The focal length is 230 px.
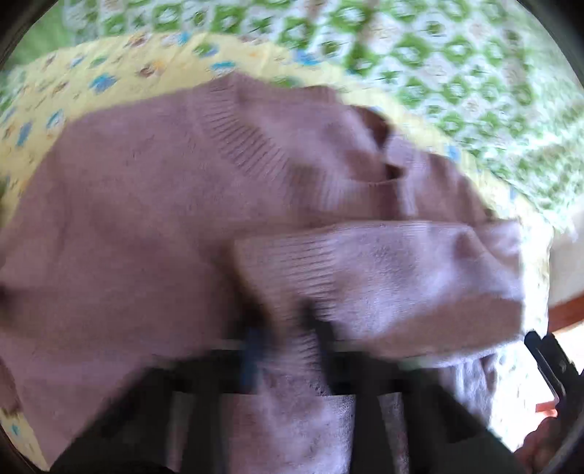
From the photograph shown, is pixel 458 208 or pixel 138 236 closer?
pixel 138 236

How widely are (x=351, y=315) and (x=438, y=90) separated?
0.29 metres

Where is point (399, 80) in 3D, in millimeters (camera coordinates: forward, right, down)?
(191, 135, -199)

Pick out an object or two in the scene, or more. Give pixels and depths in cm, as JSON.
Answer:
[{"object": "mauve knit sweater", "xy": [146, 219], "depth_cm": 10.9}]

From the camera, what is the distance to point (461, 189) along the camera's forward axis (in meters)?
0.18

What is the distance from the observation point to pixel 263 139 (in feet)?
0.43

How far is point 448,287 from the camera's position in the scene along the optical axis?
158 millimetres

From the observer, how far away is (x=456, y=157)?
0.23 metres

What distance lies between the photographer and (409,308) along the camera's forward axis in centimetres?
14.7

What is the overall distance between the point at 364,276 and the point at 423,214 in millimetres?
87

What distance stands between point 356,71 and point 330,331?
0.27 m

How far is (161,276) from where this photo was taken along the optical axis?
10.8 centimetres

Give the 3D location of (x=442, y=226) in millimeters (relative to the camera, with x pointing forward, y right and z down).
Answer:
(154, 129, -15)

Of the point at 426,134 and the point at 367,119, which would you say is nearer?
the point at 367,119

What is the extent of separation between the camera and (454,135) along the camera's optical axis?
0.23 metres

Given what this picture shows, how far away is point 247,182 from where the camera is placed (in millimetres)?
129

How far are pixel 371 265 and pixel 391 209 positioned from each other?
0.155ft

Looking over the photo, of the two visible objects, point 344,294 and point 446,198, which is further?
point 446,198
